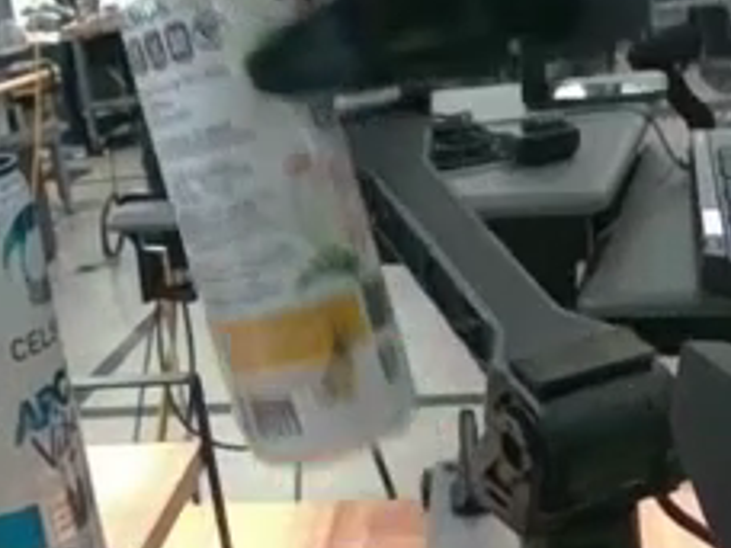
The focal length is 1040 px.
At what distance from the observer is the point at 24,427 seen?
12.62 inches

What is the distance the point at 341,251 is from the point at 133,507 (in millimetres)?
178

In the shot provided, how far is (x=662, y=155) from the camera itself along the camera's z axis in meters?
1.141

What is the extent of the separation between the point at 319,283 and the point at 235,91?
0.061 m

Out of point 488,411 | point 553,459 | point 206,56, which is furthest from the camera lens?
point 488,411

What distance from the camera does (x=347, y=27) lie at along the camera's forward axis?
0.302 meters

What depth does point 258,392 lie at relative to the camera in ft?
1.024

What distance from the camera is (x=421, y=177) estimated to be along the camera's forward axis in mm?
608

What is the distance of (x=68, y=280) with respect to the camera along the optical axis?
13.108 ft

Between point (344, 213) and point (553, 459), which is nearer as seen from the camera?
point (344, 213)

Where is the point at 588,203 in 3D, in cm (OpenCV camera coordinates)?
(17.2, -5.7, 84.2)

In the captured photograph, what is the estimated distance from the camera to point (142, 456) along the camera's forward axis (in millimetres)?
471

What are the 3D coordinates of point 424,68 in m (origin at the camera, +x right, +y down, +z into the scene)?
(0.017, -0.062, 0.316)

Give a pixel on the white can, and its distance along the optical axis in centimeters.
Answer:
(267, 209), 30.1 centimeters

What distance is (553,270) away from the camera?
34.02 inches

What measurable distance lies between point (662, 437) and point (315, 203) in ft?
0.787

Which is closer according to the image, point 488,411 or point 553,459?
point 553,459

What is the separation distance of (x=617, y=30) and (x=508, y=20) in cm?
3.2
